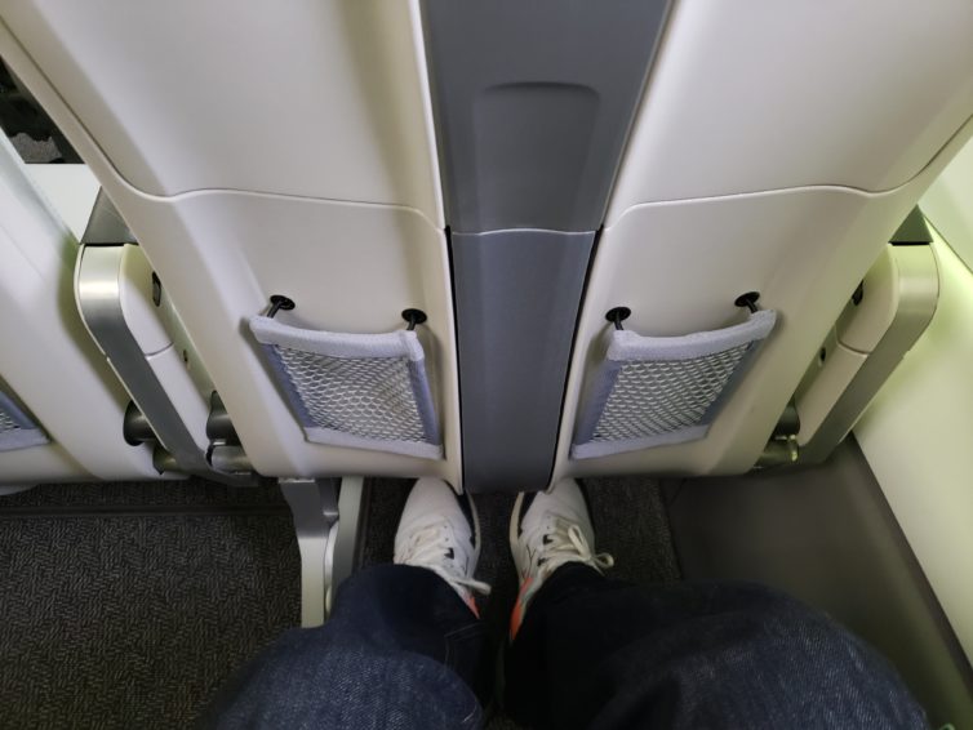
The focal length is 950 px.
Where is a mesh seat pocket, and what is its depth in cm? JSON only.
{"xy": [665, 387], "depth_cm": 88.4}
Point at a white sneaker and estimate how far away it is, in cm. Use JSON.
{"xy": [550, 539], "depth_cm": 128.9}
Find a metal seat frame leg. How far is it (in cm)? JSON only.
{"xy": [324, 537], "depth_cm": 127.1}
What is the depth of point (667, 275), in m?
0.777
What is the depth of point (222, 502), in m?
1.413
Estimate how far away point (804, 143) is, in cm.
67.8
